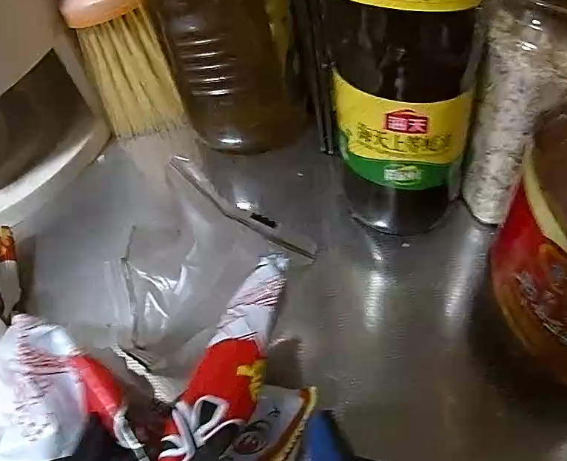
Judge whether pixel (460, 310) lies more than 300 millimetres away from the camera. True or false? False
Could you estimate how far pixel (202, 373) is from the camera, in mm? 109 millimetres
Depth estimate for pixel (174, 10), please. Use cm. 16.9 centimetres
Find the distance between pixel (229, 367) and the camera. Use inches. 4.3 inches
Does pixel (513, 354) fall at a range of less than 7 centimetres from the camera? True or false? False
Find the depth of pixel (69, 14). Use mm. 190 millimetres
